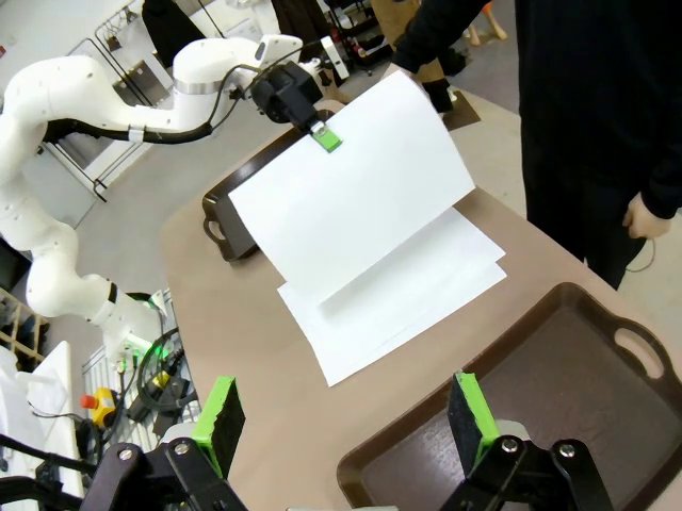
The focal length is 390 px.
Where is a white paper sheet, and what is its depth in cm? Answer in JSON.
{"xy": [325, 215], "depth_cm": 50.2}
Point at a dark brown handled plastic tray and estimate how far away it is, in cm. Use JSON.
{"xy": [557, 377], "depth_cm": 40.2}
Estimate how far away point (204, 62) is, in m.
0.519
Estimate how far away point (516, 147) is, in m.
1.800
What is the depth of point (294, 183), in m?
0.498
